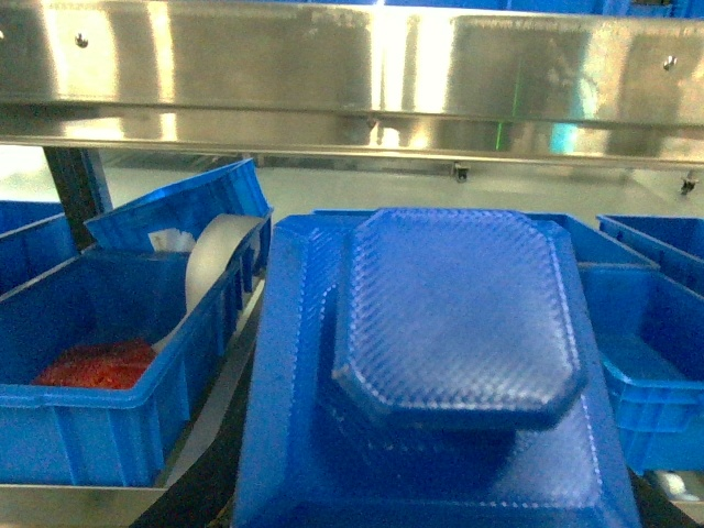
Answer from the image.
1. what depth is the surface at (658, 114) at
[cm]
Roughly 32.6 cm from the viewpoint.
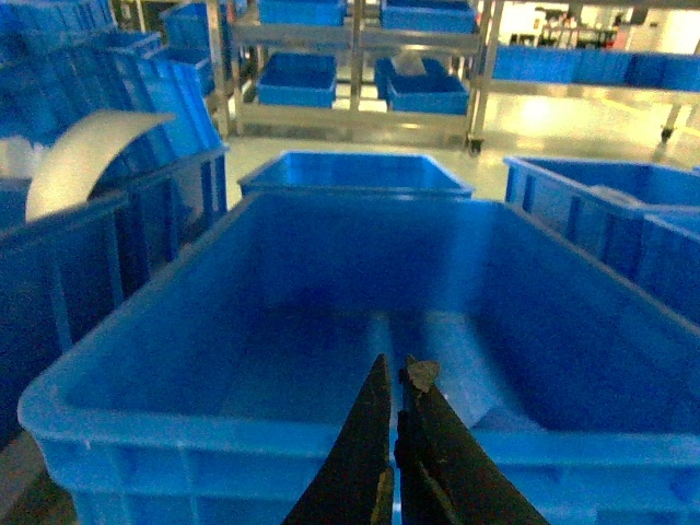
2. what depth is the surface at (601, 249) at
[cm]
Roughly 58.9 cm from the viewpoint.
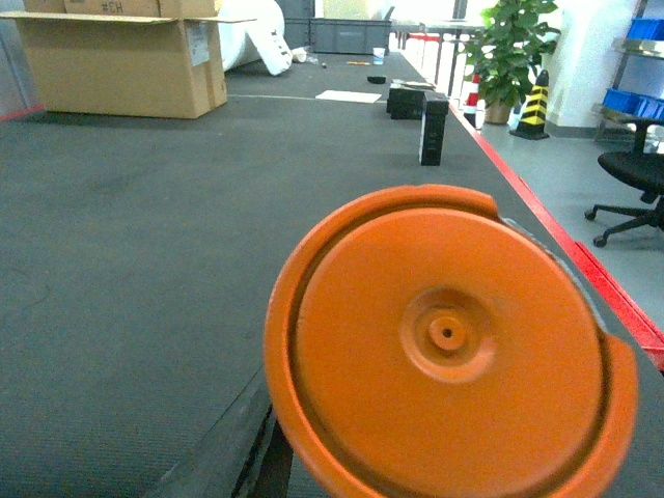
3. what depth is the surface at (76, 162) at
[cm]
Roughly 85.4 cm from the viewpoint.
